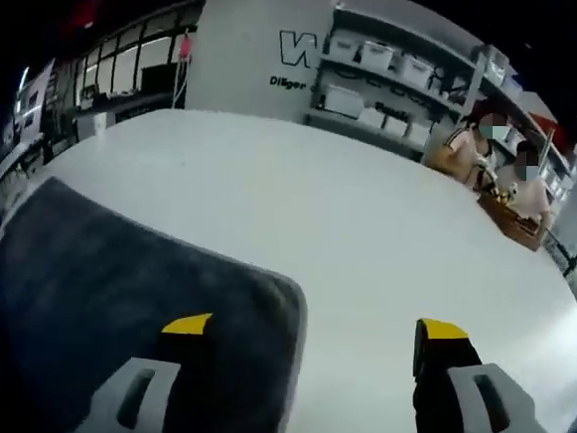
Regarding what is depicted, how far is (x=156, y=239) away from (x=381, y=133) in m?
2.130

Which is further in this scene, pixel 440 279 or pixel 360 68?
pixel 360 68

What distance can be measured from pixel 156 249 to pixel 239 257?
4.02 inches

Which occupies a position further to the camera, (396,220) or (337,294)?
(396,220)

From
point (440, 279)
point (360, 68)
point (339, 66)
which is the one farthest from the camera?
point (339, 66)

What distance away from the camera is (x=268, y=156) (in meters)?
0.483

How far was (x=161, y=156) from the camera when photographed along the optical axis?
41.1 cm

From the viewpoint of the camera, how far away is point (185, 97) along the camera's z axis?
2305 millimetres

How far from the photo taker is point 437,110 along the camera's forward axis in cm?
186.5

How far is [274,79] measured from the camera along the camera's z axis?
85.25 inches

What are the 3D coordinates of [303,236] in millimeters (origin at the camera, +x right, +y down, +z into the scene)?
(20, 27, 275)

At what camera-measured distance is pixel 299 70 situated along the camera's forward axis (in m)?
2.045

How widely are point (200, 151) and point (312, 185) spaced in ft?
0.921

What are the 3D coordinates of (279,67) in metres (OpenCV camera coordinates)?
(-0.154, -1.798, 2.061)

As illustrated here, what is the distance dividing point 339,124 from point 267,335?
2.382 m

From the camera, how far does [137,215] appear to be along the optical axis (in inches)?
9.76

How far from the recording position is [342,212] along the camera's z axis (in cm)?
34.2

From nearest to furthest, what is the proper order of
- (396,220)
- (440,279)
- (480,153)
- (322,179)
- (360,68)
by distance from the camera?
1. (440,279)
2. (396,220)
3. (322,179)
4. (480,153)
5. (360,68)

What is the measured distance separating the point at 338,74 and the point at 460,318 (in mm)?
2555

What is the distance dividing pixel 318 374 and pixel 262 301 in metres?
0.085

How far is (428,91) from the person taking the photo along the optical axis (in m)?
1.359

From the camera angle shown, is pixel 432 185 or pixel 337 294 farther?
pixel 432 185

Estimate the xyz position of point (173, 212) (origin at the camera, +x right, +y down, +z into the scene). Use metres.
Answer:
(-0.165, -0.008, 0.268)
